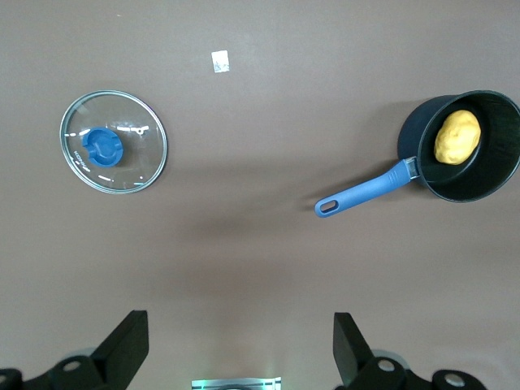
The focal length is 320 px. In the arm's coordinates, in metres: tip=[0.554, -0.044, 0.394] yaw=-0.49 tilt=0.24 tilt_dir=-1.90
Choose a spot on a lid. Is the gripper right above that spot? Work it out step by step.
Lid: pixel (112, 136)
Spot straight below the gripper: (246, 160)
Gap right in the picture: about -0.200 m
Gap up in the picture: about 0.053 m
Picture right, in the arm's axes = (cos(yaw), sin(yaw)) = (cos(-0.49), sin(-0.49)) = (0.882, -0.471)
Picture up, in the arm's axes = (-sin(yaw), cos(yaw)) = (0.471, 0.882)
Move = gap right * picture right + gap up * picture up = -0.200 * (0.882, -0.471) + 0.053 * (0.471, 0.882) = (-0.151, 0.141) m
New position = tip + move = (0.554, -0.044) + (-0.151, 0.141) = (0.403, 0.097) m
Length of the move = sqrt((-0.151)^2 + 0.141^2) = 0.207 m
Lined up (within 0.02 m)? 0.207 >= 0.02, so no
